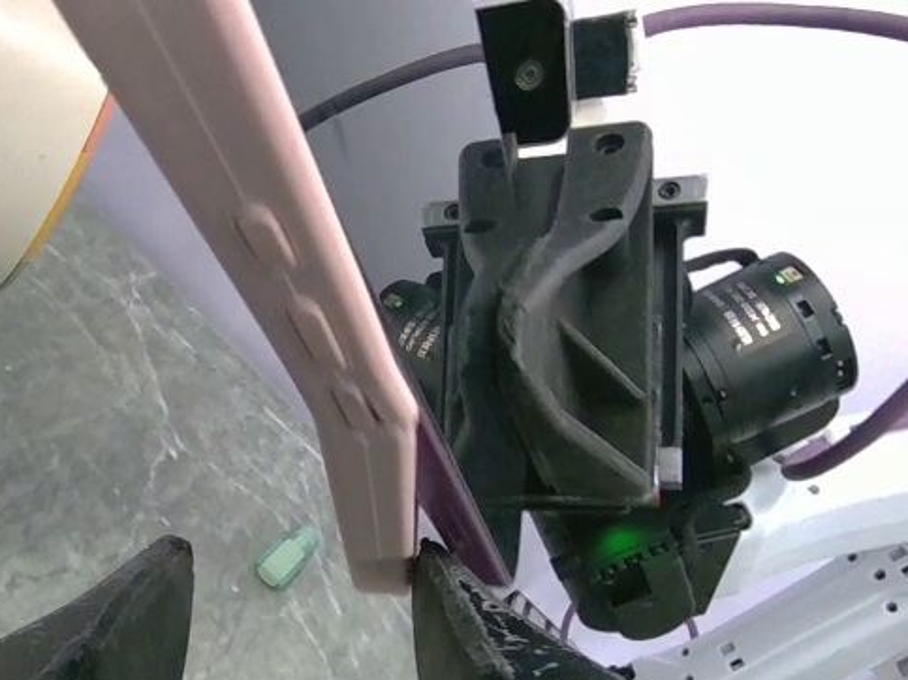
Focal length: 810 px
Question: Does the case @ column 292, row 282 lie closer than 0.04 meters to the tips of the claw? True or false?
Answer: false

